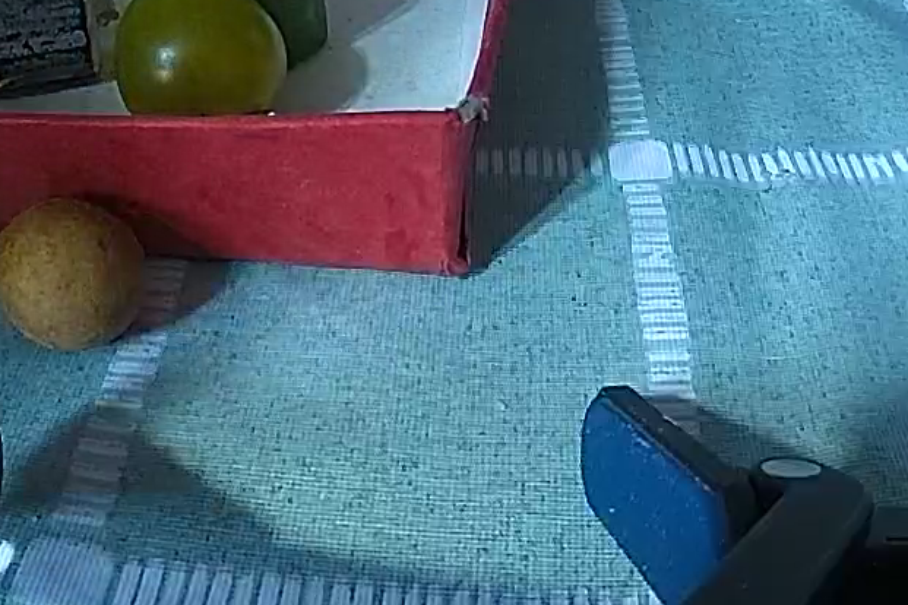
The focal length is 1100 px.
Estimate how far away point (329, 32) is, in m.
0.260
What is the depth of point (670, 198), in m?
0.206
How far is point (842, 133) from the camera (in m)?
0.220
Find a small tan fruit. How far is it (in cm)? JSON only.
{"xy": [65, 268], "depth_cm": 17.4}
